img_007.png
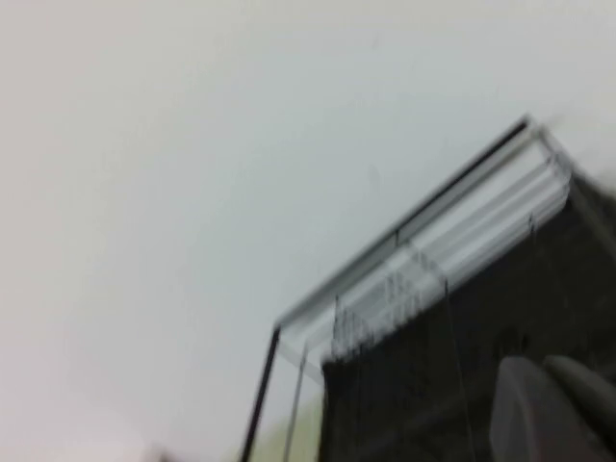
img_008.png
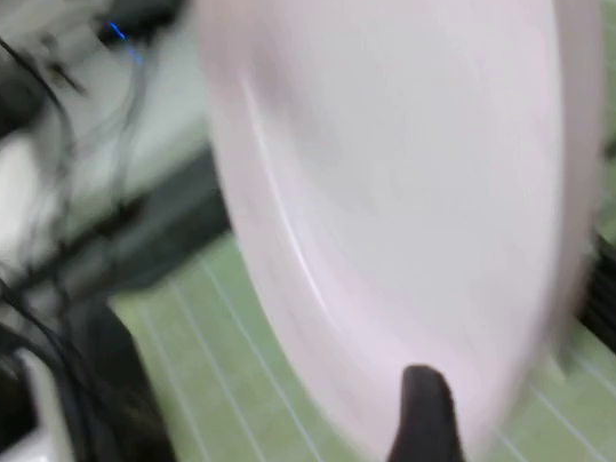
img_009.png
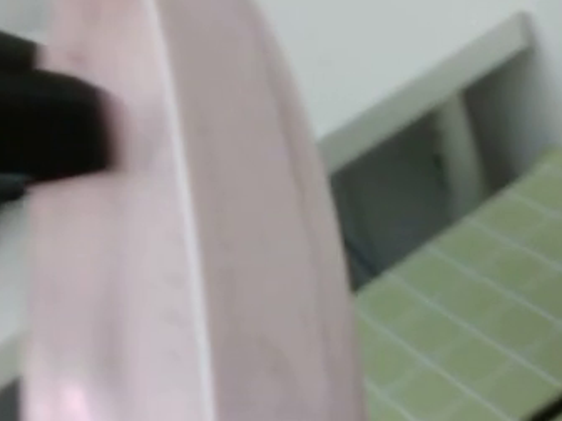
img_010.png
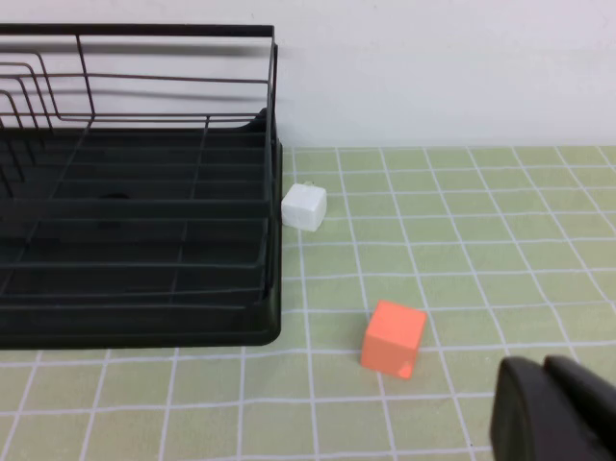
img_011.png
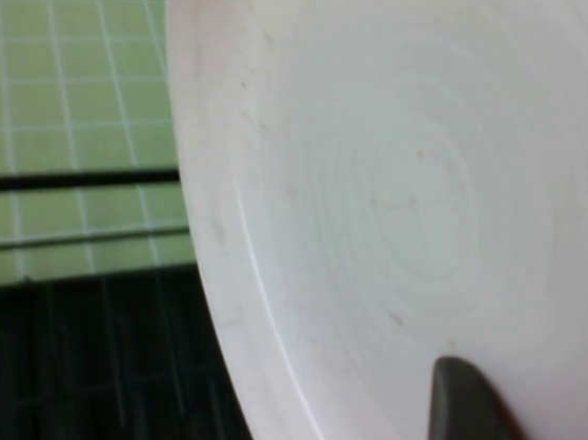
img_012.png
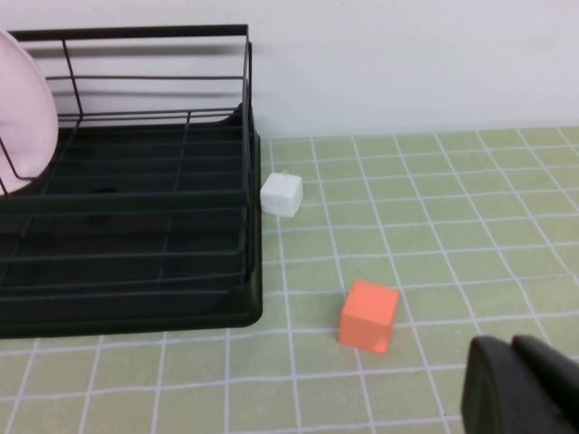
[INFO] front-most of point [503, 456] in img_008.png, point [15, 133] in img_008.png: point [503, 456] in img_008.png
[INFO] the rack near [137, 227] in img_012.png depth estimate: 0.477 m
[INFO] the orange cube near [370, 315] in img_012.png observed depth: 0.385 m
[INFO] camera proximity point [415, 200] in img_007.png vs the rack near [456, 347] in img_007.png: the rack near [456, 347] in img_007.png
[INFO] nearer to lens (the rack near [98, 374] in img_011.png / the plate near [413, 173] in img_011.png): the plate
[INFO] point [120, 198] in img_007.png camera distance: 0.704 m
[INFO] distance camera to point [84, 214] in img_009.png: 0.256 m
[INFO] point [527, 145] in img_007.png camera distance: 0.633 m
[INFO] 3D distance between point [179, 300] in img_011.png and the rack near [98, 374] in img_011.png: 0.062 m
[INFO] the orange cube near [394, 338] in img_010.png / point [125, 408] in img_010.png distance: 0.178 m
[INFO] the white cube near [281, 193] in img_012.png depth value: 0.507 m
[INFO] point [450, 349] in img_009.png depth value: 0.695 m
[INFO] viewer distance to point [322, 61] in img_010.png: 0.612 m
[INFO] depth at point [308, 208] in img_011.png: 0.169 m
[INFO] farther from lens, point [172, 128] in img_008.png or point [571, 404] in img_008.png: point [172, 128] in img_008.png
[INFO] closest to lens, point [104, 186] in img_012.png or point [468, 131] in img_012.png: point [104, 186] in img_012.png
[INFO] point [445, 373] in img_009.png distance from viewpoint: 0.679 m
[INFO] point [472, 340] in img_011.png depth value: 0.114 m
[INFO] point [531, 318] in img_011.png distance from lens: 0.100 m
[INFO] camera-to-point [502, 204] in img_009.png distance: 0.800 m
